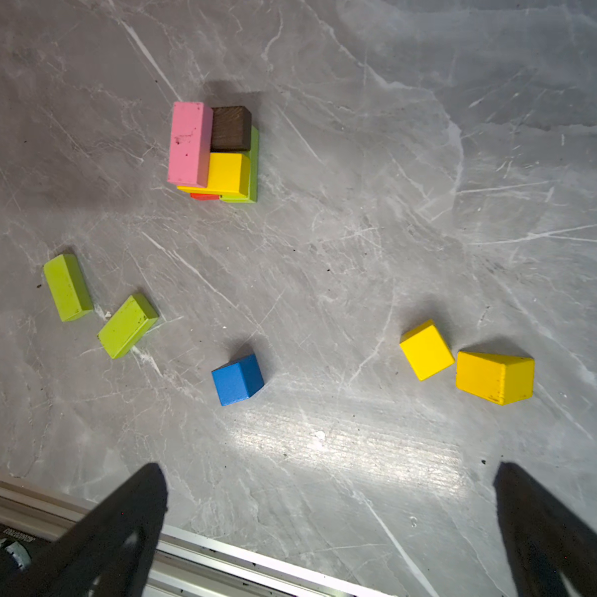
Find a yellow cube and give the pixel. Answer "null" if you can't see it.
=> (x=427, y=349)
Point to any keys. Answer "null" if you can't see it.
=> null
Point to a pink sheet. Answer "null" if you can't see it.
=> null
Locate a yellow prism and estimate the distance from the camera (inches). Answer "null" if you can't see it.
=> (x=494, y=376), 9.5 inches
